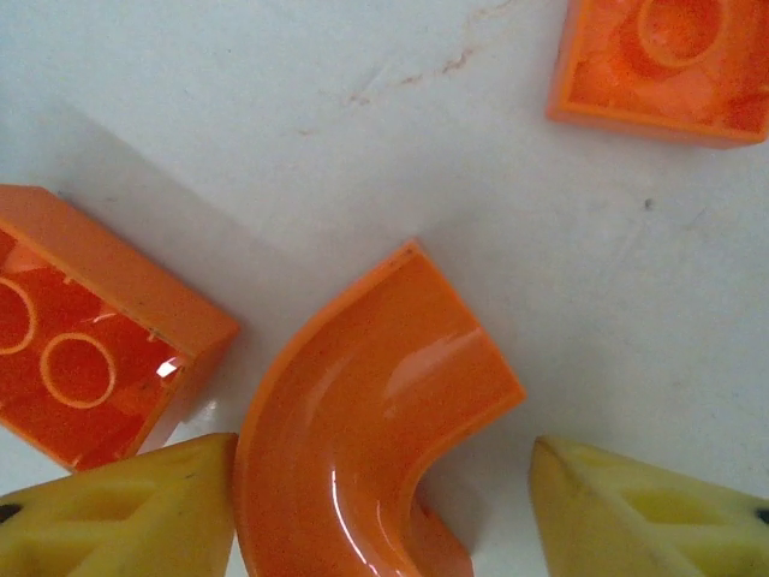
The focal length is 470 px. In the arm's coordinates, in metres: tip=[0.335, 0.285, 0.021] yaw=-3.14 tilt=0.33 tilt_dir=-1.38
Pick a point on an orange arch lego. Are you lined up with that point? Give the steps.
Orange arch lego: at (361, 433)
Spot straight below the gripper: (389, 457)
Offset right in the picture ≈ -0.004 m
Offset up in the picture ≈ 0.011 m
Picture right, in the arm's axes = (cos(yaw), sin(yaw)) = (cos(-3.14), sin(-3.14)) = (-1.000, -0.002)
Picture up, in the arm's axes = (-sin(yaw), cos(yaw)) = (0.002, -1.000)
Move = offset right * picture right + offset up * picture up = -0.004 * (-1.000, -0.002) + 0.011 * (0.002, -1.000) = (0.004, -0.011) m
New position = tip + move = (0.335, 0.285) + (0.004, -0.011) = (0.339, 0.274) m
Length of the move = sqrt(0.004^2 + (-0.011)^2) = 0.012 m
Lined up (within 0.02 m)? 0.012 < 0.02, so yes
